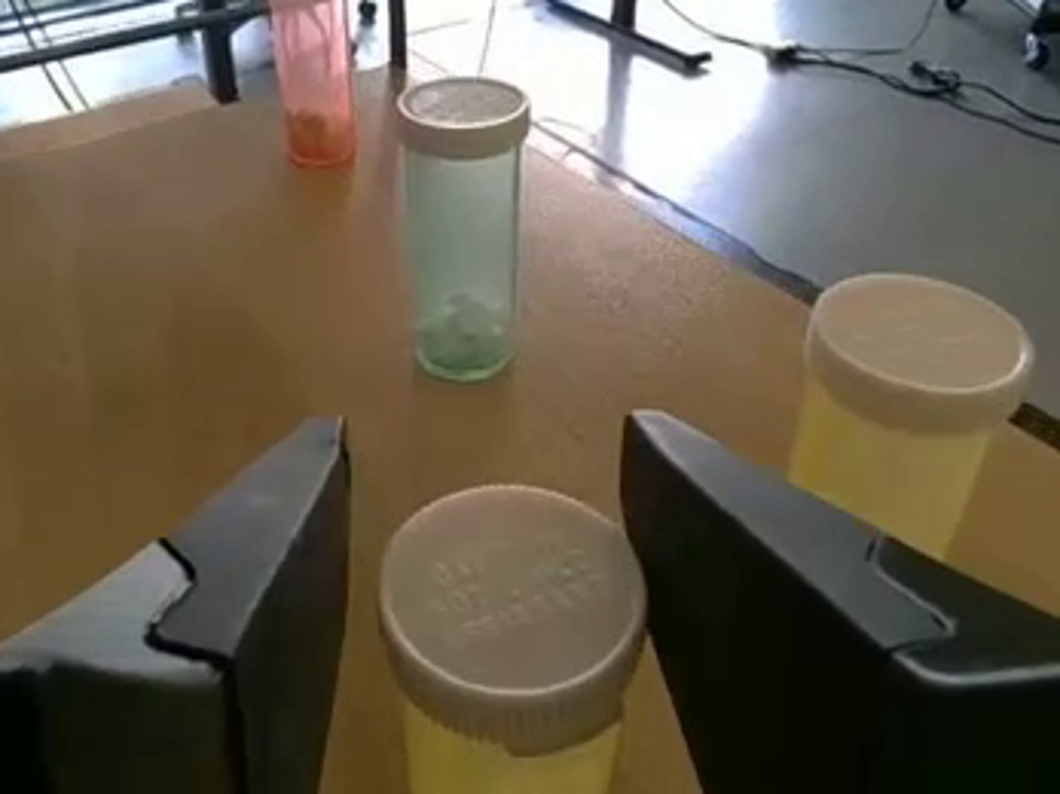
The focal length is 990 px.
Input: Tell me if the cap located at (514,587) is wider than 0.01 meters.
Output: yes
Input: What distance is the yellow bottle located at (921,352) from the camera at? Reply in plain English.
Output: The yellow bottle located at (921,352) sits 0.125 meters from the camera.
